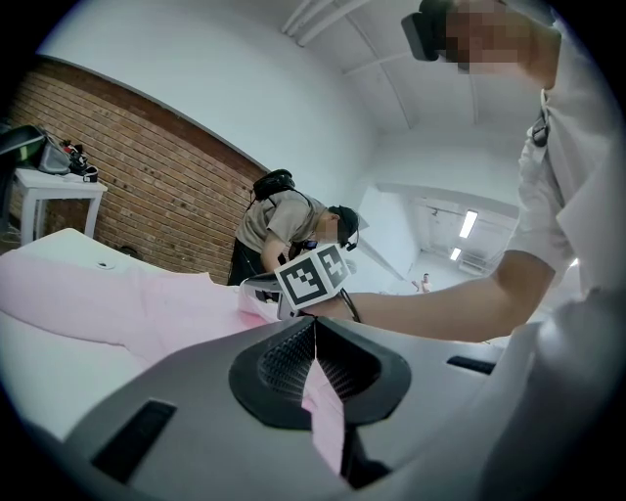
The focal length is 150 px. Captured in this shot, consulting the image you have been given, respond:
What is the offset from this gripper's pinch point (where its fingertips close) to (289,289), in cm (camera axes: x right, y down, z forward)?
(-4.2, 0.5, 8.4)

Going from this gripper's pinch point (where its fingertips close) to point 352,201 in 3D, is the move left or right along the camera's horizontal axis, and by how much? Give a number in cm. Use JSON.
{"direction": "right", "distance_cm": 47.7}

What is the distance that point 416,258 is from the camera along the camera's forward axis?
15.417ft

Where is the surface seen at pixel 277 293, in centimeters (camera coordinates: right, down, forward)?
(-5.8, 7.4, 22.5)

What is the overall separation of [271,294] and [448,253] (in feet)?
19.510

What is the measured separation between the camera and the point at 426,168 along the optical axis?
1.314 m

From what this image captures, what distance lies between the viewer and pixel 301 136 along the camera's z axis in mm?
1187

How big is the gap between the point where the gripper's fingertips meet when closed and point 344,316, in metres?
0.110

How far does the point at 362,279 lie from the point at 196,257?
292.2cm

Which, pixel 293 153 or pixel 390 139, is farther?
pixel 390 139

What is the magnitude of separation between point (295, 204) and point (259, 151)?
0.680 m

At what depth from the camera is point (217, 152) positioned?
3.012ft

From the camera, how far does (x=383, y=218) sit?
2562 millimetres

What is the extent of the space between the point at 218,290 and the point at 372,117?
260.3cm

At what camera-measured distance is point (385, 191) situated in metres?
1.810

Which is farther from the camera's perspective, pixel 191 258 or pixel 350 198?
pixel 350 198

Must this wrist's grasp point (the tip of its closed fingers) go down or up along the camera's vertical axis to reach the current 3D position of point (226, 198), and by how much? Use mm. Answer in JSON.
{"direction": "up", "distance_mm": 453}

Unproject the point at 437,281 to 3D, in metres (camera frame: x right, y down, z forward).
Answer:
(4.141, 1.173, 4.024)

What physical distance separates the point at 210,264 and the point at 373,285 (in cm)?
352.8

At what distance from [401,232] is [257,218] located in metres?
3.539

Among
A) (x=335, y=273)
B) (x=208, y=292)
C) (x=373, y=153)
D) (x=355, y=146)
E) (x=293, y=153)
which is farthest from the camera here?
(x=373, y=153)

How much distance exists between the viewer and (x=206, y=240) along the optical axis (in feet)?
3.550

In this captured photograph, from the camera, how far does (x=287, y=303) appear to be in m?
0.223

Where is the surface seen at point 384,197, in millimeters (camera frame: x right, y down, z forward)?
(1247, -865, 2378)

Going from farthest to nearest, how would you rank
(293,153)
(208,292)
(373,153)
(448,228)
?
(448,228) > (373,153) > (293,153) > (208,292)

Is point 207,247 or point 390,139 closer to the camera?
point 207,247

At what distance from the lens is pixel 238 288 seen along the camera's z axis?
17.63 inches
